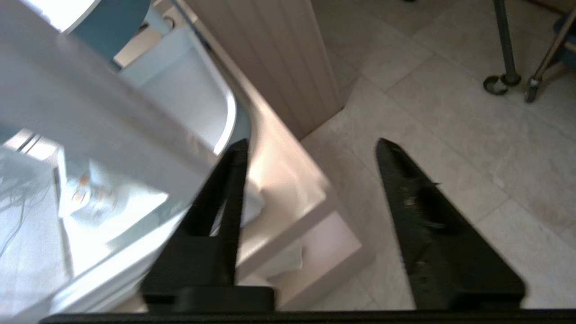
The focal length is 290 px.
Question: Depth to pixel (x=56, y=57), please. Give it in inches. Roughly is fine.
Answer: 7 inches

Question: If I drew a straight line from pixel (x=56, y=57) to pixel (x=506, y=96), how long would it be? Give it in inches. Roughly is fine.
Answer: 60 inches

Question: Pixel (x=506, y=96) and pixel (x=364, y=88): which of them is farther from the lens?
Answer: Pixel (x=364, y=88)

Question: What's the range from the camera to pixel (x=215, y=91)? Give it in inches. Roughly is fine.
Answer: 21 inches

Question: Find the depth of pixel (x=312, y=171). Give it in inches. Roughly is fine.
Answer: 16 inches

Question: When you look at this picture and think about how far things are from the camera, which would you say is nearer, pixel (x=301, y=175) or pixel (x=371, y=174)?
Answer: Pixel (x=301, y=175)

